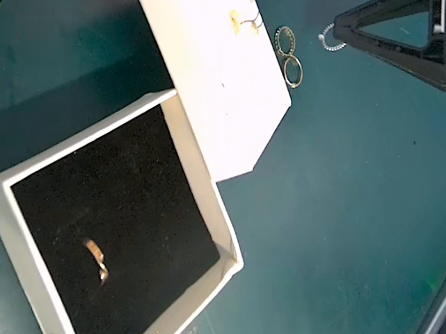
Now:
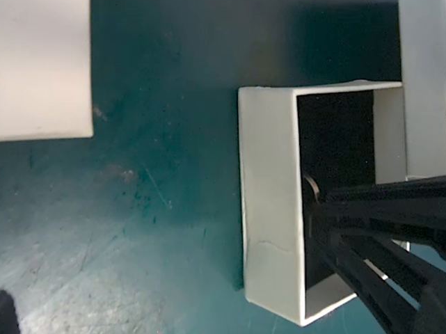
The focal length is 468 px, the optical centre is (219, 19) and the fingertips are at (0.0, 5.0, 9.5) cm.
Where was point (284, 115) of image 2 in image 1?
[10, 207]
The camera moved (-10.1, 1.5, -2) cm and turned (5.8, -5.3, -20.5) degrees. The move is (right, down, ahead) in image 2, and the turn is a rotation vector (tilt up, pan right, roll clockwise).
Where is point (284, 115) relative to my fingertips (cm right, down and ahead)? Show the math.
Match in image 1: (10, 207)
Lens distortion: small
Without the rotation = (10, 207) rotated by (-5.8, 5.3, 20.5) degrees = (-7, 175)
Disparity in x = -7 - 284 = -291 px
Pixels from centre = -7 - 219 = -226 px
Depth = (focal length * move right - pixels from centre * move ahead) / disparity = (468 * (-10.1) - (-226) * (-2)) / (-291) = (-4726.8 - 452) / (-291) = -5178.8 / (-291) = 17.8 cm
Right of the camera ~ 2.5 cm
Down from the camera ~ 3.4 cm
Offset = (right, down, depth) - fingertips = (2.5, 3.4, 17.8) - (0.0, 5.0, 9.5) = (2.5, -1.6, 8.3) cm
Between the fingers? no
